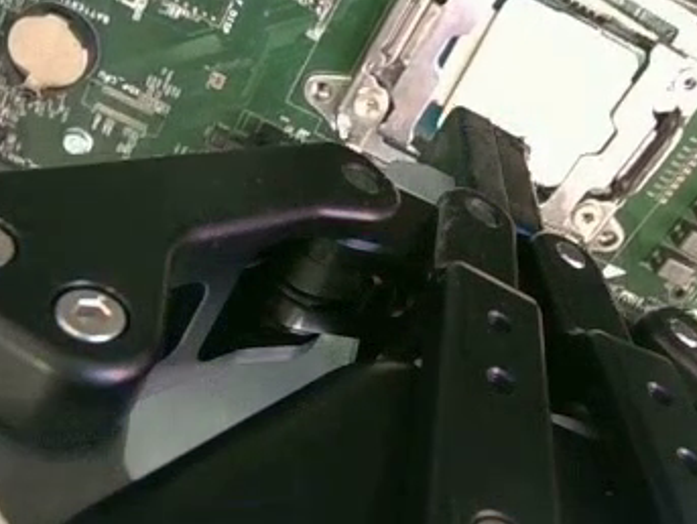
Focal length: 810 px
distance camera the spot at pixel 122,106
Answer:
The camera is 22.4 centimeters from the spot at pixel 122,106.
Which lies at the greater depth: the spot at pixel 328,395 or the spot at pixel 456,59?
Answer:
The farther one is the spot at pixel 456,59.
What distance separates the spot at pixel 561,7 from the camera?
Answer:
Roughly 19.5 centimeters.
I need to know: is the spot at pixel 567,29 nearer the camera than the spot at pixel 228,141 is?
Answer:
Yes
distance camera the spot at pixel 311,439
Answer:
About 7.6 centimeters from the camera.
